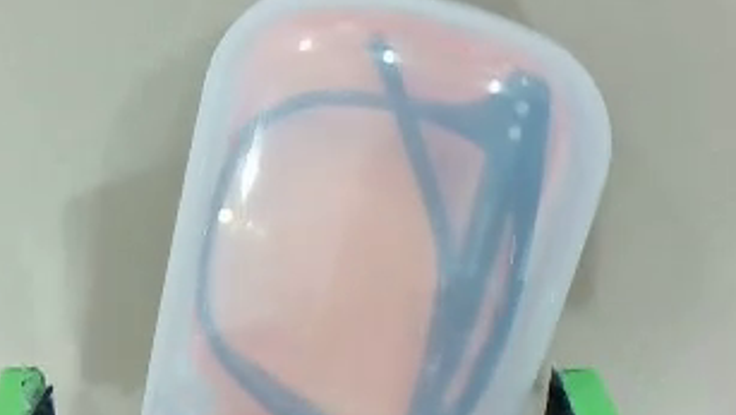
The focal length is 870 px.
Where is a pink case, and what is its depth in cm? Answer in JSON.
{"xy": [377, 296], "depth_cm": 14.8}
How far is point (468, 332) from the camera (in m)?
0.15
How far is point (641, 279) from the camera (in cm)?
15.7
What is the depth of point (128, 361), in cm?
16.0
